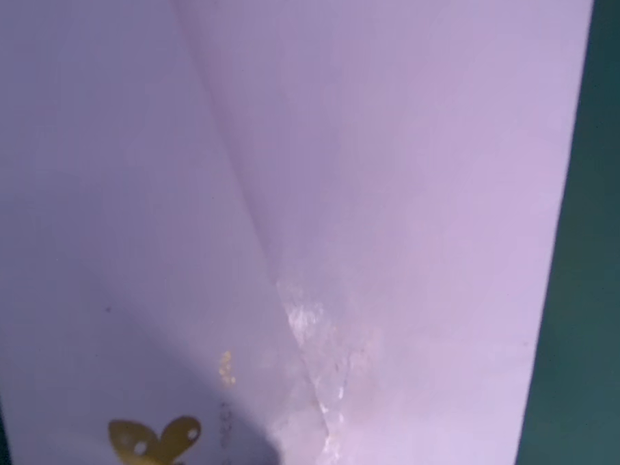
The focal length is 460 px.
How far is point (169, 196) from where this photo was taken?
2.73 inches

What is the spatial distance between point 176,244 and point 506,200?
0.068 m

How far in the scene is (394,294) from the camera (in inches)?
3.70

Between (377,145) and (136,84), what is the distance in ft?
0.138

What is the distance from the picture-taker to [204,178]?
7.1cm

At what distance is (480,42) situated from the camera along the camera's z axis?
87 mm

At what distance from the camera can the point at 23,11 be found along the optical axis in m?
0.057

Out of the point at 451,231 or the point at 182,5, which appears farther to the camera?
the point at 451,231

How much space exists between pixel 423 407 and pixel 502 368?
2.2 cm

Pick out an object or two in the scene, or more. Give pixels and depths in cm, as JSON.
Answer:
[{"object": "purple envelope", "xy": [367, 62], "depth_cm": 7.8}]

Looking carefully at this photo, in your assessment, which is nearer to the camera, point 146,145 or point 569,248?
point 146,145

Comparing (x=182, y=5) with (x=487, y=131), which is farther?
(x=487, y=131)

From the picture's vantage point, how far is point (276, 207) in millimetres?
77

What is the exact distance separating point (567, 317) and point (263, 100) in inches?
3.69

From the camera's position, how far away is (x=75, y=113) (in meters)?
0.061

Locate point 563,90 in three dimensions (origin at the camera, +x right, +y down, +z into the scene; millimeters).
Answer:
(52, -27, 98)

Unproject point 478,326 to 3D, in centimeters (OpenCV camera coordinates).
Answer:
(3.7, 1.9, 10.7)

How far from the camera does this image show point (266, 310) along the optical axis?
0.270 ft
